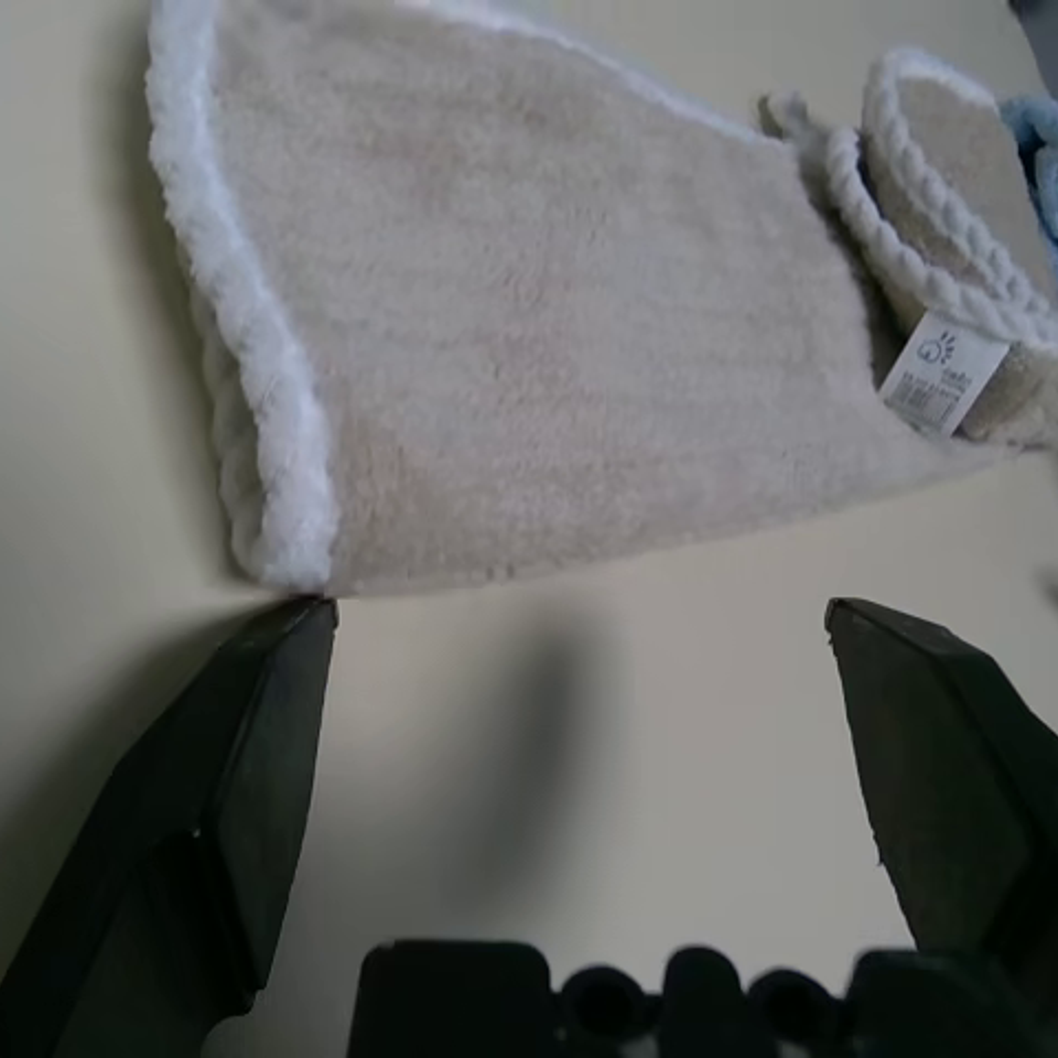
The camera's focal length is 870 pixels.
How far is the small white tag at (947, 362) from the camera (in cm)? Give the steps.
Actual size ≈ 3.3 cm
Edge pixels: (912, 424), (968, 328)
Size in pixels = √((968 - 912)² + (424 - 328)²) = 111 px
Depth = focal length · actual size / size in pixels = 870 · 3.3 / 111 = 25.9 cm
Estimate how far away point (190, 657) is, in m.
0.118
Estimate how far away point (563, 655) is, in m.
0.163
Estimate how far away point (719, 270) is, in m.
0.233
